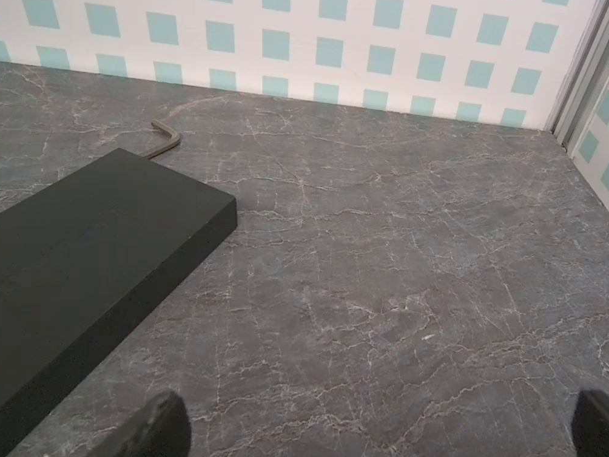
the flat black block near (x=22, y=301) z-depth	22.2 centimetres
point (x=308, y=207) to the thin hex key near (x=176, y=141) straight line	13.2 centimetres
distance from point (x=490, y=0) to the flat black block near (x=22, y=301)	45.7 centimetres
